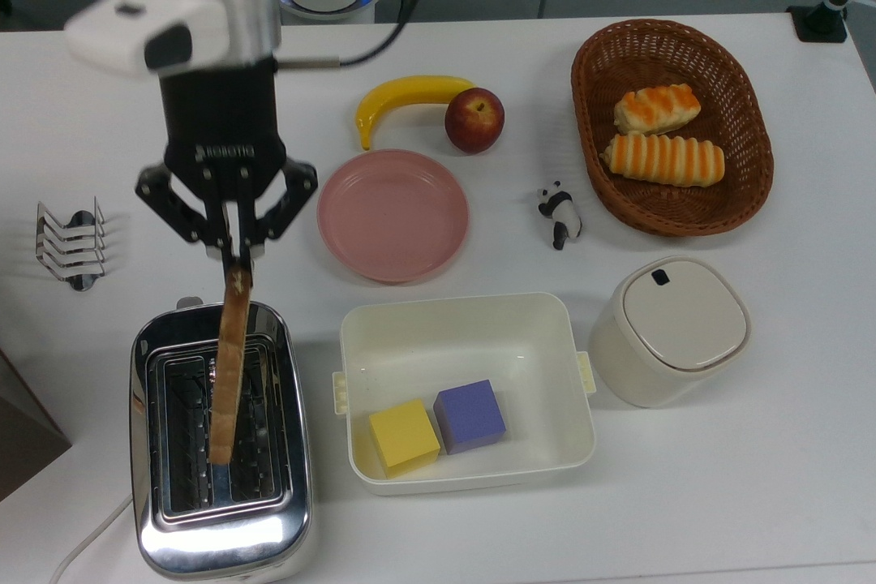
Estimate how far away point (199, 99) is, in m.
0.452
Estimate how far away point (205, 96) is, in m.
0.451
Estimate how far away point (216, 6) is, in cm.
41.3
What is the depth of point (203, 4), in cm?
40.9
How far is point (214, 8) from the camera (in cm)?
41.3
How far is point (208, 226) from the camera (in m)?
0.527
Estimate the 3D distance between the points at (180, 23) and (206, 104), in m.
0.059
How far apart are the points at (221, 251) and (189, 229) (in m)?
0.030
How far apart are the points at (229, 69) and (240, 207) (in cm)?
9.6
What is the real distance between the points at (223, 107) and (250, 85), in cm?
2.2
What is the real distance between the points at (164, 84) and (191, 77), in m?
0.025
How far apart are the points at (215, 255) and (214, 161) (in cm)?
7.8
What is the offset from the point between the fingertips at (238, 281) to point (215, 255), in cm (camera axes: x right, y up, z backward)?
-1.3, 2.0, 2.3
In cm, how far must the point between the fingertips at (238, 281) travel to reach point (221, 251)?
3.7
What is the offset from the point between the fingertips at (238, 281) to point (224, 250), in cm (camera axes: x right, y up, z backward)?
-0.5, 2.3, 3.0
